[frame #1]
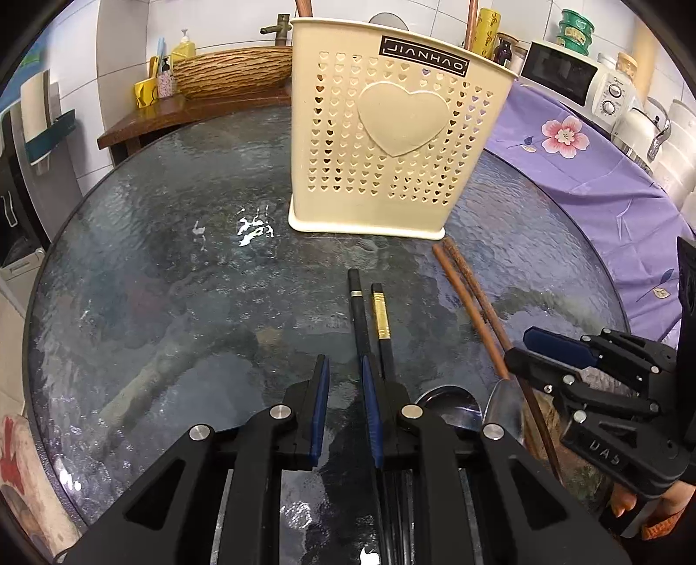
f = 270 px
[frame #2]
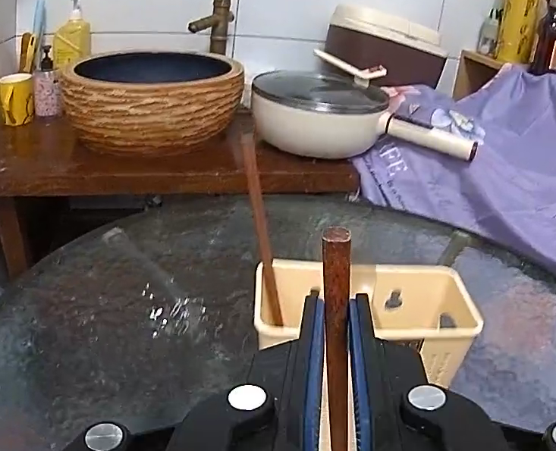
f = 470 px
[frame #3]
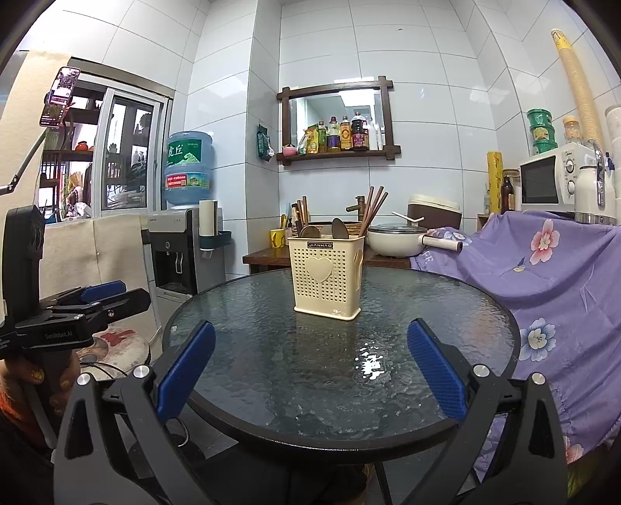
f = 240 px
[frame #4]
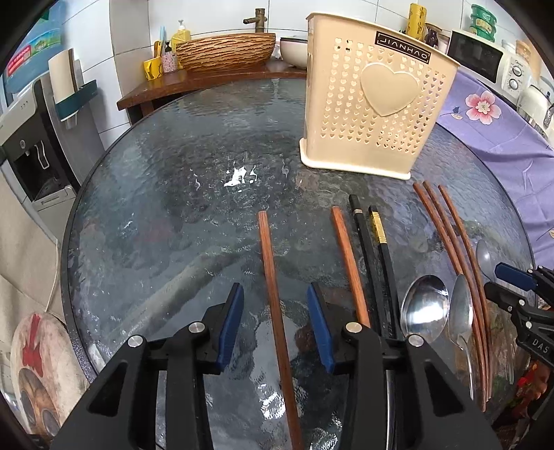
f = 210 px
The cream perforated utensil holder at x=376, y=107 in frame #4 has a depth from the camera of 0.150 m.
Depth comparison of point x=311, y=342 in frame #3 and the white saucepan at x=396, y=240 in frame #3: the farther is the white saucepan at x=396, y=240 in frame #3.
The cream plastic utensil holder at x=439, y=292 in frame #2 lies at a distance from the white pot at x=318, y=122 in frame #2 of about 0.555 m.
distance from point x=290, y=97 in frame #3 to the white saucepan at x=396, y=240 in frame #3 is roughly 1.221 m
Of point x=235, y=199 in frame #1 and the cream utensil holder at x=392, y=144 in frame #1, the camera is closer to the cream utensil holder at x=392, y=144 in frame #1.
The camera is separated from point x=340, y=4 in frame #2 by 1.044 m.
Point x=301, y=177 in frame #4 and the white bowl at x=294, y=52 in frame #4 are 0.664 m apart.
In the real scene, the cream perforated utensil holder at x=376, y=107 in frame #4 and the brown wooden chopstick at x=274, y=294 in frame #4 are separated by 0.176 m, point to point.
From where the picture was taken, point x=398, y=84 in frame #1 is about 0.116 m away.
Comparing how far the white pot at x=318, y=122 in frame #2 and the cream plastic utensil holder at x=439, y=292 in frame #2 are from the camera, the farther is the white pot.
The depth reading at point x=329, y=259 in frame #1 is 0.191 m.
